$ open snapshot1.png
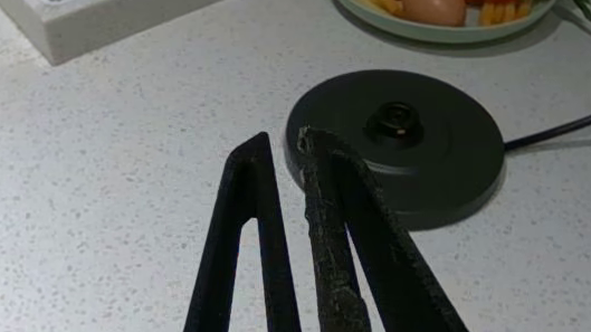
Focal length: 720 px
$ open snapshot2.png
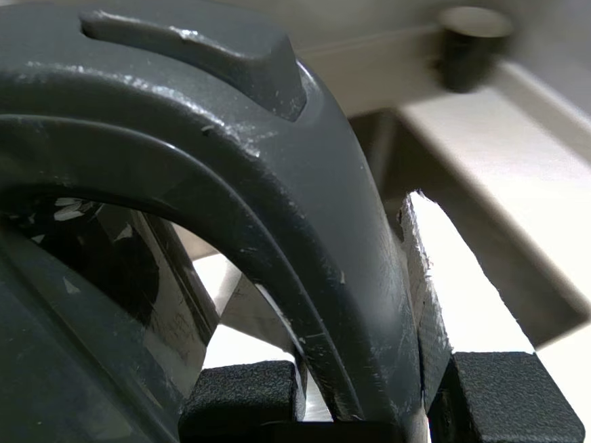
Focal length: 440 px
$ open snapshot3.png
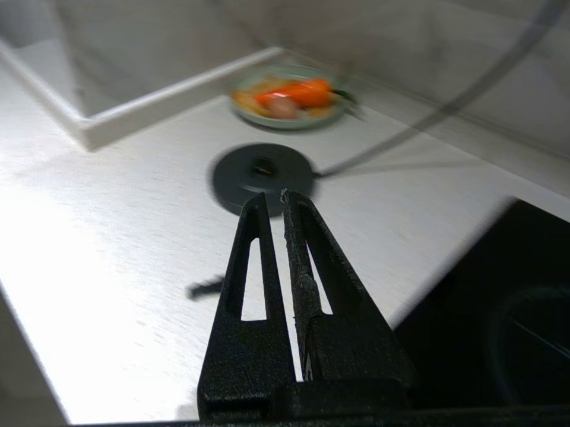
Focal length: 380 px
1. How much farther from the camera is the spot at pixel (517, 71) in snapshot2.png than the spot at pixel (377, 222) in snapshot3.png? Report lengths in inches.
6.1
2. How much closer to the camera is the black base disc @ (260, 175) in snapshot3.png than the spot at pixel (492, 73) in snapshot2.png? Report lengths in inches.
6.1
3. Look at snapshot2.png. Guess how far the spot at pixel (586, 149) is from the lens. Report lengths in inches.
21.8
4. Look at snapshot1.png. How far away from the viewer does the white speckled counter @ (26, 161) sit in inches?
18.4
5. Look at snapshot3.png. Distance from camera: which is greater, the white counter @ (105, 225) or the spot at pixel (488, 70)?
spot at pixel (488, 70)
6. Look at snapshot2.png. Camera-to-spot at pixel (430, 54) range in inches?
28.0
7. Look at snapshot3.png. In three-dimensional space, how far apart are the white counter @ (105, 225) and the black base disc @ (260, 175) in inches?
7.9
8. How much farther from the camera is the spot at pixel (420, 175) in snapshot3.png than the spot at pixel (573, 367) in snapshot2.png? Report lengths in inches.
6.3
